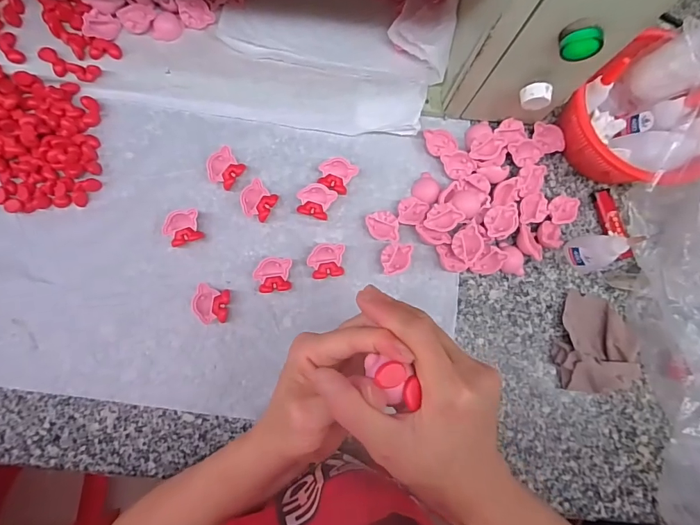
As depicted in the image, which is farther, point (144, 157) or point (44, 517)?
point (44, 517)

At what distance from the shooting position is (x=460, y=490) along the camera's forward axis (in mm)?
218

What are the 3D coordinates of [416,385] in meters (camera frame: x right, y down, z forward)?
(0.035, 0.066, 0.219)

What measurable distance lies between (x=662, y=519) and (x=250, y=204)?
499 mm

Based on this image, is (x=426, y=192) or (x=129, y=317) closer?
(x=129, y=317)

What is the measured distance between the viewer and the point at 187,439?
0.37 metres

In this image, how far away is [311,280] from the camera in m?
0.40

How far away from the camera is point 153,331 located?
14.97 inches

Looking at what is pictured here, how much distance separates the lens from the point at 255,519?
0.25 metres

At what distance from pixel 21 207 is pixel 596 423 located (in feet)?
1.98

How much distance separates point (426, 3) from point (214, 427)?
1.539 feet

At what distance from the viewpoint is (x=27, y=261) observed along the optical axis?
375mm

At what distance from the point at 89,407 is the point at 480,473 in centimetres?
34.6

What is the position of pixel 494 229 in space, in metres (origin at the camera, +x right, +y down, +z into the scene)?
(0.141, -0.032, 0.406)

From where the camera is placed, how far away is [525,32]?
0.32 metres

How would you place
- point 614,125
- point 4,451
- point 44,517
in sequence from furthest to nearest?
1. point 44,517
2. point 614,125
3. point 4,451

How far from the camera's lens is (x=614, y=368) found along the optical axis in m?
0.40

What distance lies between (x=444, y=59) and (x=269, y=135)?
0.19 meters

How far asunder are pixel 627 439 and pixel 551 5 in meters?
0.40

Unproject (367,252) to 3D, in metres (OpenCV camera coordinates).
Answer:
(0.017, -0.010, 0.416)

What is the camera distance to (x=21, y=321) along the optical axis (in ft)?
1.21

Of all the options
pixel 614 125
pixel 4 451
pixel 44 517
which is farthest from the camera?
pixel 44 517
